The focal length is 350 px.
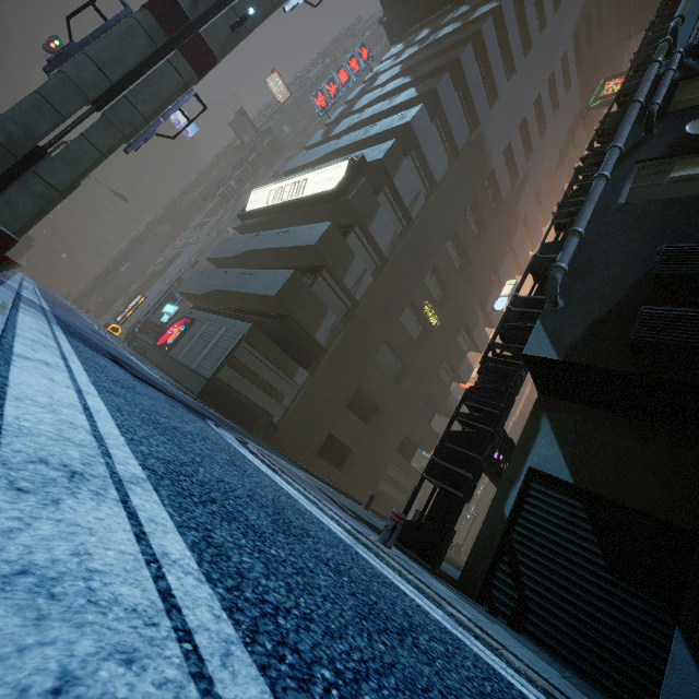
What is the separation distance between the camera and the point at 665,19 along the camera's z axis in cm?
1279

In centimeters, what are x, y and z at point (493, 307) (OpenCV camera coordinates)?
(1123, -329, 2733)

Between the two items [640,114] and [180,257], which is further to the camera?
[180,257]

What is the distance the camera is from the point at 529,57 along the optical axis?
81.8ft

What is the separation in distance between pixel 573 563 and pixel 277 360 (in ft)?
39.6

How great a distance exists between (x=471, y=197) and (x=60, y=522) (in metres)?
25.9

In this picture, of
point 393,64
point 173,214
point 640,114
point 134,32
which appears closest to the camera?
point 640,114

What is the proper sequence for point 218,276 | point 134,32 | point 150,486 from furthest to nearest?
point 218,276, point 134,32, point 150,486

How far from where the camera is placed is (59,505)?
4.08 feet

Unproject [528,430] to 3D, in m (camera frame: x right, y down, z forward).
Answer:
(3.55, 1.62, 6.96)

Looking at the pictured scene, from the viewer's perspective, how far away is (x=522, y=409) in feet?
149

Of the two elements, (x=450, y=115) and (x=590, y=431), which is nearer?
(x=590, y=431)

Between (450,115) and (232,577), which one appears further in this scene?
(450,115)

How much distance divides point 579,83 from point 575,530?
134 ft

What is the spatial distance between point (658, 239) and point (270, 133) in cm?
4650

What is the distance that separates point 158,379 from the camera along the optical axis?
34.9 ft

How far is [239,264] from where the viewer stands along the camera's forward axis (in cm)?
2133

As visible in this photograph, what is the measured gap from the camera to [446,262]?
22359 millimetres

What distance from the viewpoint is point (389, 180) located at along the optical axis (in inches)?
714

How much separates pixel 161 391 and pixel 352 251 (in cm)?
1179

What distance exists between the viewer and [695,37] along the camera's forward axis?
27.7 feet

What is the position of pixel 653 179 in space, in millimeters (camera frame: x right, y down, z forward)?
(6262, -3496, 7195)

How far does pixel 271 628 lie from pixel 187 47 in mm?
16132
